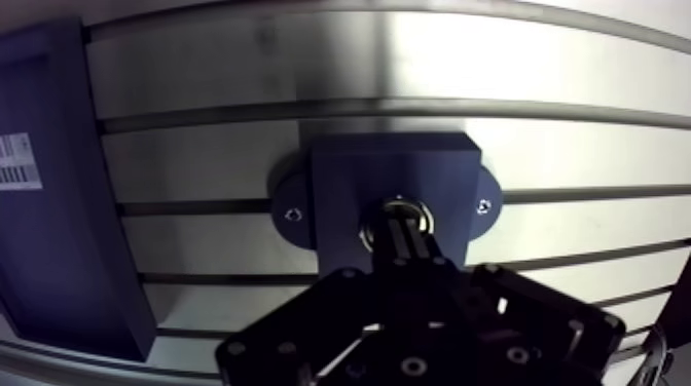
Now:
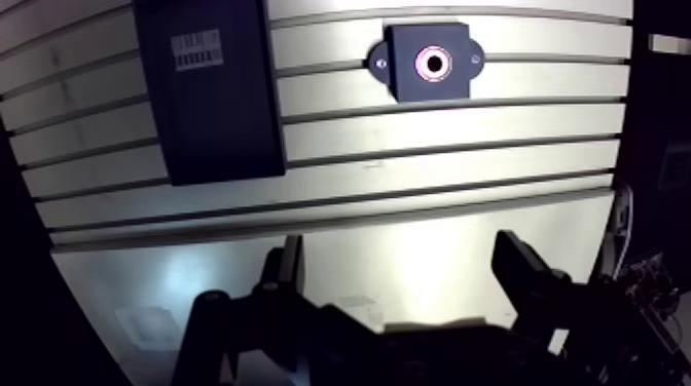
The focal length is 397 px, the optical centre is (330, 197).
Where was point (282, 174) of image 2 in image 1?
[139, 357]
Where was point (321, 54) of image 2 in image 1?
[192, 187]
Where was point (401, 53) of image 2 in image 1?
[329, 208]
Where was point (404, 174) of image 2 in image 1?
hidden
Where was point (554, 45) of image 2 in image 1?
[624, 172]
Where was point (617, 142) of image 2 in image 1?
[667, 295]
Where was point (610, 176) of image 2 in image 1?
[645, 333]
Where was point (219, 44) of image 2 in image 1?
[33, 159]
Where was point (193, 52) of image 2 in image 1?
[5, 166]
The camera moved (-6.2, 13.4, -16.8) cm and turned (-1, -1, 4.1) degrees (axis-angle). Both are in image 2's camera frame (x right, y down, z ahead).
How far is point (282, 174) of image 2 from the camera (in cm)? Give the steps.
Same point in image 1: (139, 357)
Lens distortion: too large to triangulate
Depth ≈ 39.4 cm
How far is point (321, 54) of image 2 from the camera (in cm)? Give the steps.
Same point in image 1: (192, 187)
Lens distortion: too large to triangulate
Depth ≈ 36.6 cm
